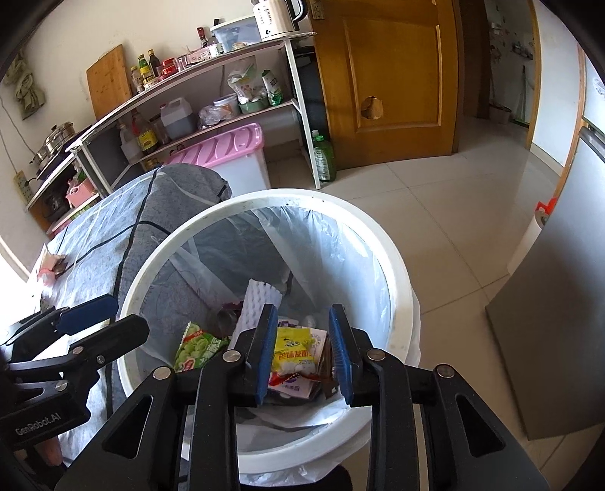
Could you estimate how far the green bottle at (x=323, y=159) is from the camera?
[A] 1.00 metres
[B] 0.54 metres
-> A
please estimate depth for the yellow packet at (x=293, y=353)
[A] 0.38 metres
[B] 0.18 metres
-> B
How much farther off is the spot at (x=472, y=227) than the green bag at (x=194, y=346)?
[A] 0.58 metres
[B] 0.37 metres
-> A
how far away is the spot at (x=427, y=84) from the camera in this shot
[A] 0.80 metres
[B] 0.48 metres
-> A
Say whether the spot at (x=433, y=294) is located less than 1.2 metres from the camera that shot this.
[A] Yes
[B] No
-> A
